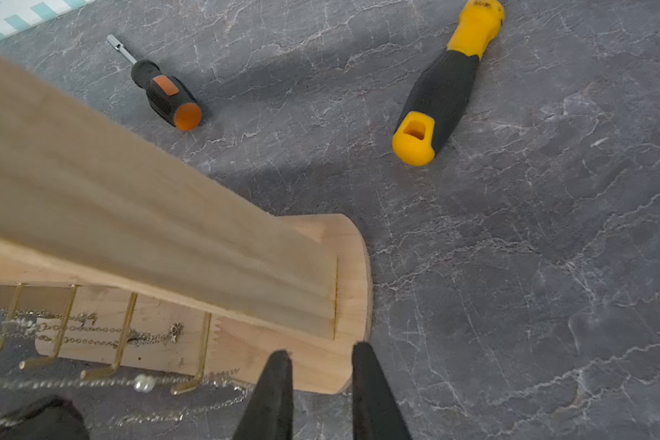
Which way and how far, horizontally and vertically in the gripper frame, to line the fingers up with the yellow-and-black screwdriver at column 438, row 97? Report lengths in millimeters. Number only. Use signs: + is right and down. [68, -28]
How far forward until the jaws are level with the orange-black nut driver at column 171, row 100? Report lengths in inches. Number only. 9.0
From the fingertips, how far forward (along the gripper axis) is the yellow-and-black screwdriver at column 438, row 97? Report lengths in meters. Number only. 0.146
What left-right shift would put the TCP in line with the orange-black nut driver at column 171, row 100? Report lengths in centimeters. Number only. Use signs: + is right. -12.1
